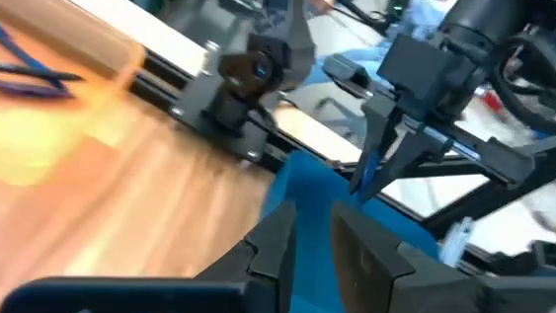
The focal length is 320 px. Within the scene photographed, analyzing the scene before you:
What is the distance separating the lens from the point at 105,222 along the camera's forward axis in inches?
11.67

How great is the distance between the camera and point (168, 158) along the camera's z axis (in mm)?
378

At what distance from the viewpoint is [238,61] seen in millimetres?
349

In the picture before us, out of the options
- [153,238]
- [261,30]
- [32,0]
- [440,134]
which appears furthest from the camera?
[32,0]

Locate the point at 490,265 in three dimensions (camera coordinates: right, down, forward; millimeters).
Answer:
(399, 204, 581)

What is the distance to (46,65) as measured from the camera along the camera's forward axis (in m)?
0.365

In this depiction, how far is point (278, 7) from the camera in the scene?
33.9 centimetres

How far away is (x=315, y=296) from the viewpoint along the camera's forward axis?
0.364 meters

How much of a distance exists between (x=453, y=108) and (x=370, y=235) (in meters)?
0.243

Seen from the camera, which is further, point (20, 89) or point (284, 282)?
point (20, 89)

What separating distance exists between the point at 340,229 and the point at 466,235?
454 millimetres

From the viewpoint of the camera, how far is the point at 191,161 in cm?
39.2

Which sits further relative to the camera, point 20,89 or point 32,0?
point 32,0

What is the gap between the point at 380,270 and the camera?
0.063 metres

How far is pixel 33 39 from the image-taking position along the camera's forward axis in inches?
14.82

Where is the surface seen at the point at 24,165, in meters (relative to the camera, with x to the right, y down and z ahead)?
(-0.226, 0.008, 0.289)

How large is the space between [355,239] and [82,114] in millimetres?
364

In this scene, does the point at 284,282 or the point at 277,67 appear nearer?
the point at 284,282

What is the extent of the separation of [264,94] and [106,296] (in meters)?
0.361

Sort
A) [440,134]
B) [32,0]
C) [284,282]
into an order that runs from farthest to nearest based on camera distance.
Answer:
[32,0]
[440,134]
[284,282]

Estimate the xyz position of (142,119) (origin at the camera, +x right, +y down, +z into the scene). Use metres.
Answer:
(-0.164, -0.044, 0.393)

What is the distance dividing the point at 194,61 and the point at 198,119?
14.8cm

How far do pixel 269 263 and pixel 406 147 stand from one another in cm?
26.6
